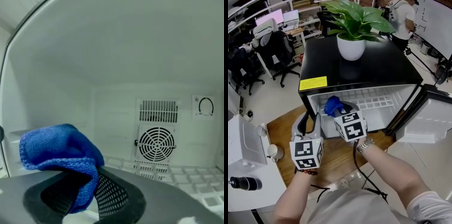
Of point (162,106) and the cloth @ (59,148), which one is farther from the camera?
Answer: Point (162,106).
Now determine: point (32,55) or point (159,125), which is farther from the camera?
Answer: Point (159,125).
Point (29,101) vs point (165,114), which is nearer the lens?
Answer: Point (29,101).
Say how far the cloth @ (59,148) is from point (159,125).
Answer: 0.21 metres.
